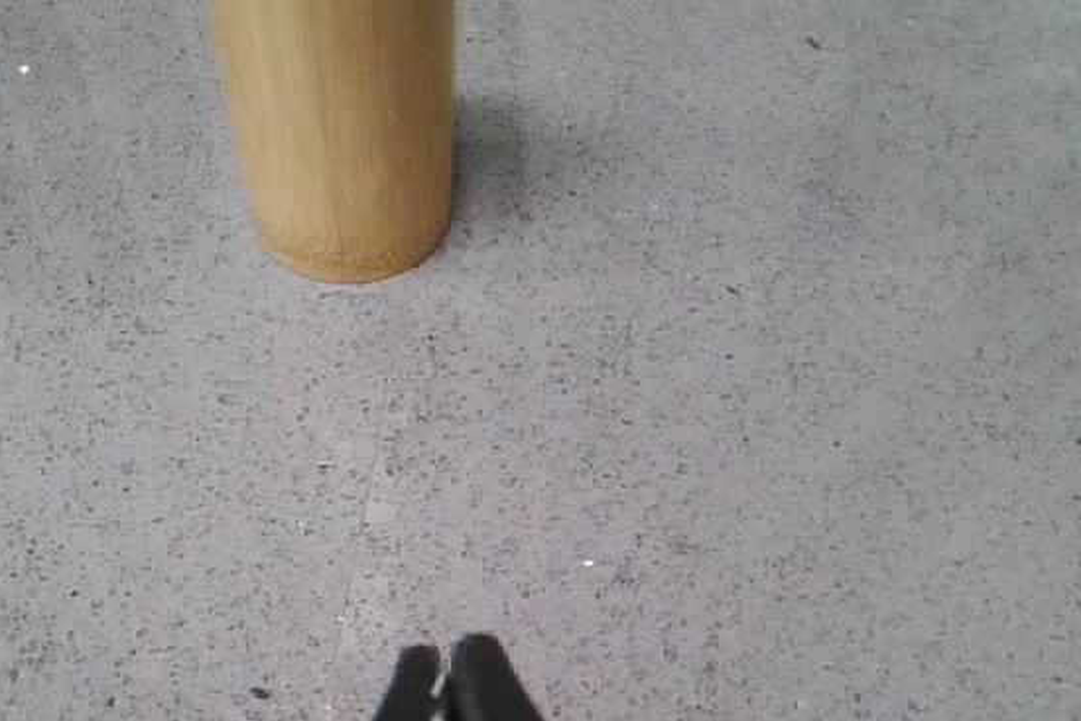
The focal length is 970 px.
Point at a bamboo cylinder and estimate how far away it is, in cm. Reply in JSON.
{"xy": [339, 87], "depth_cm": 30.3}
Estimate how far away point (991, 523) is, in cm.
31.0
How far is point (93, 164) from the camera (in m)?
0.40
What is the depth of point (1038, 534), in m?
0.31
